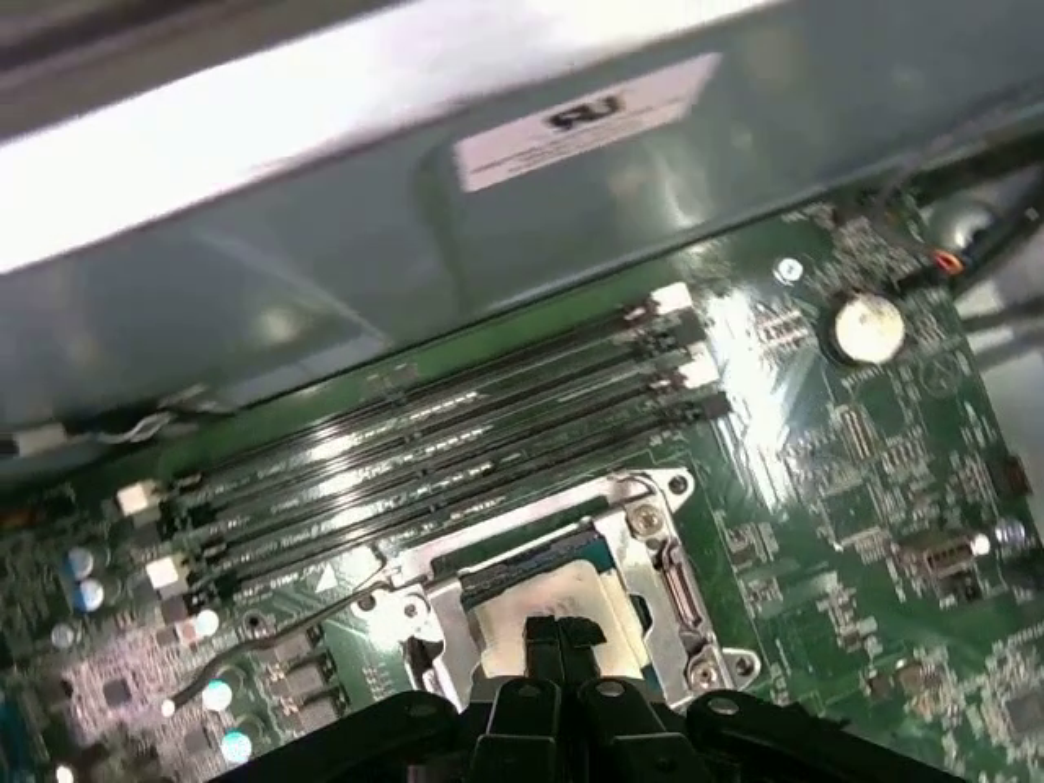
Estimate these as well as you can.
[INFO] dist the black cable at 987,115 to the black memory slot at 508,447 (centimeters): 14.5
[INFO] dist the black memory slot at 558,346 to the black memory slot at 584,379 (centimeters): 1.2
